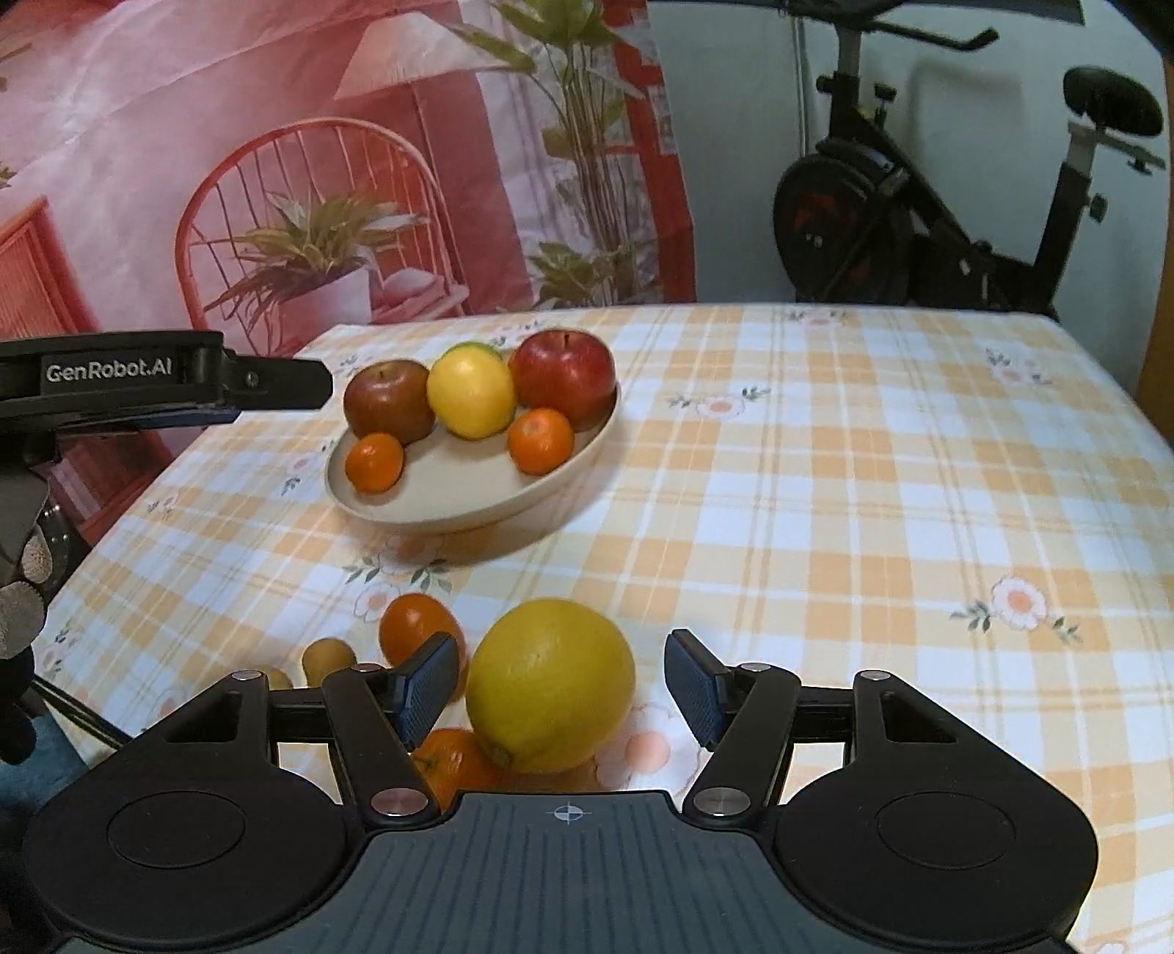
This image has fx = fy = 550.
Ignore everything else; how wide is the lemon seen at (552, 671), in inches? 1.9
Looking at this photo, what's the depth of the beige plate seen at (458, 485), in inches? 12.8
Can you tell me whether the lemon seen at (552, 671) or the fruit seen at (385, 398) is closer to the camera? lemon
Kindly provide the distance between the lemon seen at (552, 671) and the beige plate seen at (458, 485). I need it in inches. 7.7
